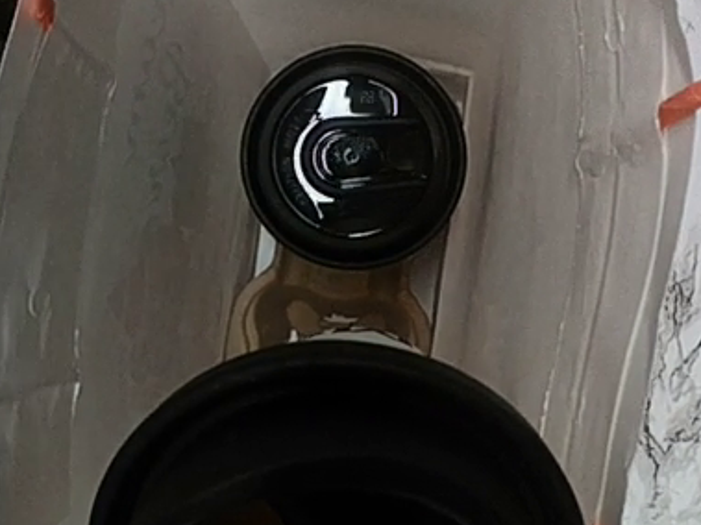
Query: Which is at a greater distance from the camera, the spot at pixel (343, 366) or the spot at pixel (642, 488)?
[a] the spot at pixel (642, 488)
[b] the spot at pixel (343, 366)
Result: [a]
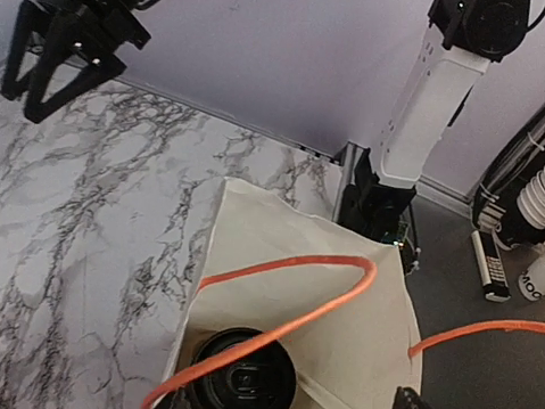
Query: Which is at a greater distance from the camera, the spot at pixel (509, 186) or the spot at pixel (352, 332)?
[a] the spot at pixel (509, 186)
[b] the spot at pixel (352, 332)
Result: [a]
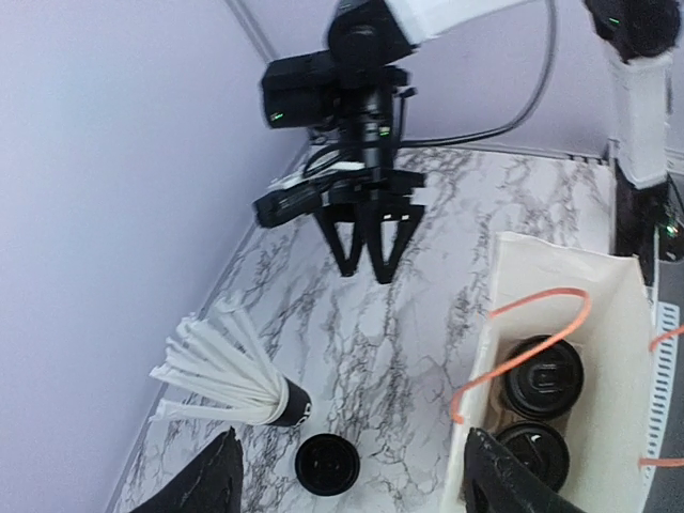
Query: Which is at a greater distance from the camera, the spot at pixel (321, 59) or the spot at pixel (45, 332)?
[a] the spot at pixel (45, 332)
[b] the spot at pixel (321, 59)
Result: [a]
